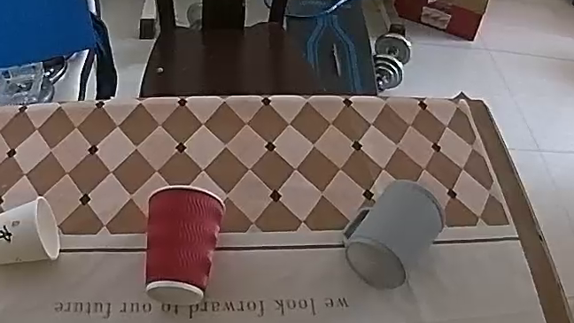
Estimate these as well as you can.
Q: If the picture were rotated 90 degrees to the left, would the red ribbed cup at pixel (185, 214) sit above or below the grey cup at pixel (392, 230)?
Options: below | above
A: below
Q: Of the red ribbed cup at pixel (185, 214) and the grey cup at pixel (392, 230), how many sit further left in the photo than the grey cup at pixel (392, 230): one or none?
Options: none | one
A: one
